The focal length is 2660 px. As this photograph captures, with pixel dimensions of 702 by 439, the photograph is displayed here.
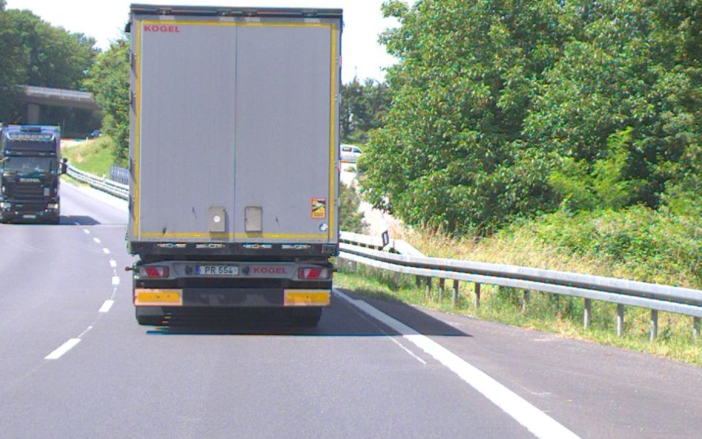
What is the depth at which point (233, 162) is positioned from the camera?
103ft

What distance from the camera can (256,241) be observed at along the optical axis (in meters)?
35.1

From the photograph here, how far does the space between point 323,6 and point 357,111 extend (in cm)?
129

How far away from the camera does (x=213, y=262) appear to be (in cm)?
3240

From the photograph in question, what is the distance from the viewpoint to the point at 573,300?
1433 inches

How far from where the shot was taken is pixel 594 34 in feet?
243

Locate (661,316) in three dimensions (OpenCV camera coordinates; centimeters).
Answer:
(412, 129, 3534)

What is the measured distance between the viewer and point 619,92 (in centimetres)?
7333

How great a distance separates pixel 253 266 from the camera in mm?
34449

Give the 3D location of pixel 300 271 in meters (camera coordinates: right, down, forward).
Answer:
(-0.62, 0.64, 32.75)

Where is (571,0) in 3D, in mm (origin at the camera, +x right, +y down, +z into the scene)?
(6361, -6269, 76751)

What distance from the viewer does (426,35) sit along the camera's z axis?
79.5 meters

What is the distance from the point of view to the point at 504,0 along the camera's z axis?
249ft
